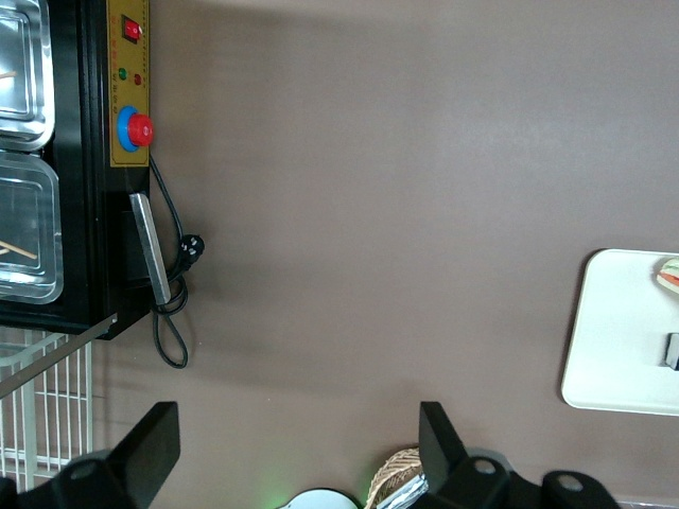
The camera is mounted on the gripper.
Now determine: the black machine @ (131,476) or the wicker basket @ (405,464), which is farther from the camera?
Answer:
The wicker basket.
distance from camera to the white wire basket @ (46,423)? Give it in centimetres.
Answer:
69.9 cm.
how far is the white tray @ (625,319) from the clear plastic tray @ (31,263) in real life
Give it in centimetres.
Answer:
80.6 cm.
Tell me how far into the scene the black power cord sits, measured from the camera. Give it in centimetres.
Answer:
58.0 cm.
